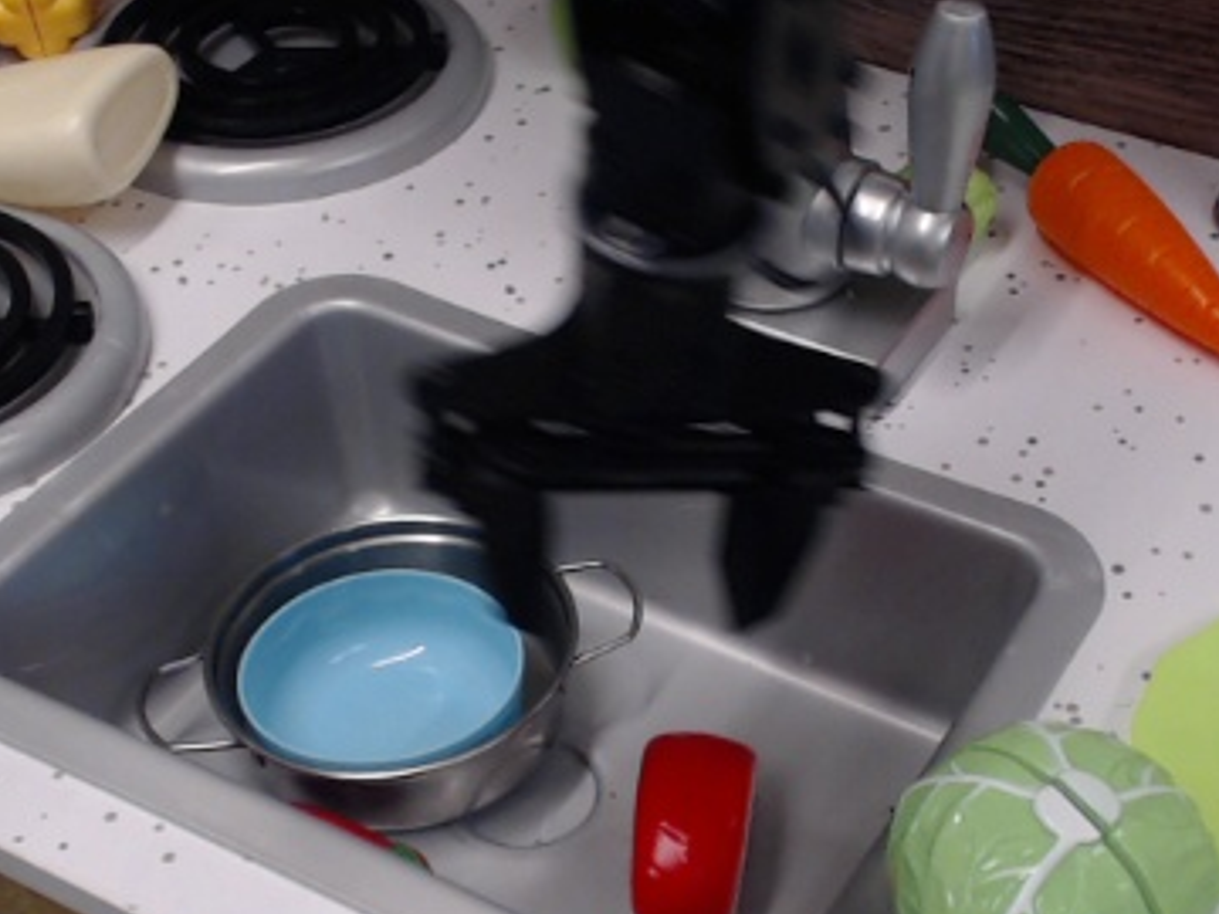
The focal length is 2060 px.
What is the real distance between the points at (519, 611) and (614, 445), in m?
0.046
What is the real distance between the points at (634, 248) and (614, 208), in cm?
1.1
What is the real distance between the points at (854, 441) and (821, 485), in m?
0.014
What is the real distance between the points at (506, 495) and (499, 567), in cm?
2.2
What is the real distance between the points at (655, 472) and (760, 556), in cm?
3.1
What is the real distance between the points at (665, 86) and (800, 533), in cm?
11.7
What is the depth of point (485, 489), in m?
0.438
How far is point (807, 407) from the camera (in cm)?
44.1
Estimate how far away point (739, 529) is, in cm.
47.9
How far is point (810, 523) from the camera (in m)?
0.458
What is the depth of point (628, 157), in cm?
39.2
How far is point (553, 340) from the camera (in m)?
0.446
